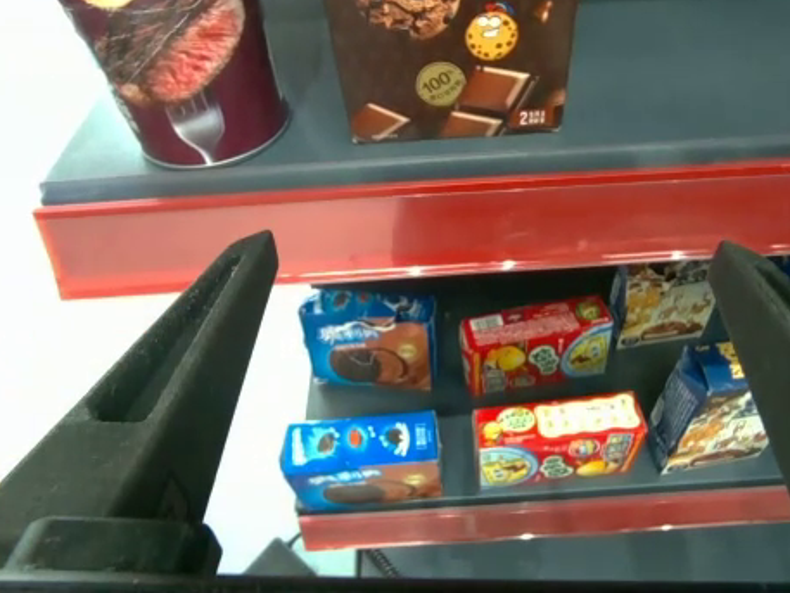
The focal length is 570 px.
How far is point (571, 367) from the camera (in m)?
0.574
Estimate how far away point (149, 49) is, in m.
0.194
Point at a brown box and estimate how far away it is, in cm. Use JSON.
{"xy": [448, 49], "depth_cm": 20.1}
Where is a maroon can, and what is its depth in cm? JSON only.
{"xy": [178, 57], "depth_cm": 19.8}
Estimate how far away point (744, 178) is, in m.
0.221
